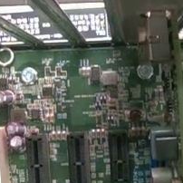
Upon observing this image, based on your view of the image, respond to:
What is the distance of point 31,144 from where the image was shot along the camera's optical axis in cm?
18.3

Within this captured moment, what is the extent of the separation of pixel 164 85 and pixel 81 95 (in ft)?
0.140

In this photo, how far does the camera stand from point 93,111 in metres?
0.184

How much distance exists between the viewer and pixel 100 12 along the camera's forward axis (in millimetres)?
117

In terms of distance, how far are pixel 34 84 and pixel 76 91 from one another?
2.2 centimetres

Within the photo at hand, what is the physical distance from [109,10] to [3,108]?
0.313 feet

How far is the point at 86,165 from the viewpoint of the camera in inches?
7.21

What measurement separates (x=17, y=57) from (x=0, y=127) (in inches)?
1.41

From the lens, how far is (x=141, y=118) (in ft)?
0.595

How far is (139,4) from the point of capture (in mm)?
108

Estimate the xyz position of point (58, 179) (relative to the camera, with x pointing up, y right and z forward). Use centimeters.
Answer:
(-4.6, -1.7, 18.5)

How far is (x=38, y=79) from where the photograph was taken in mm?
186

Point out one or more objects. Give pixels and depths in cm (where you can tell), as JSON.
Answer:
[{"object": "motherboard", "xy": [77, 88], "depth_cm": 18.4}, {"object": "gpu", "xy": [178, 168]}]

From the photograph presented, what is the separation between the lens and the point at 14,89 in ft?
0.615

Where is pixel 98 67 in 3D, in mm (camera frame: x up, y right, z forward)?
(12, 4, 184)
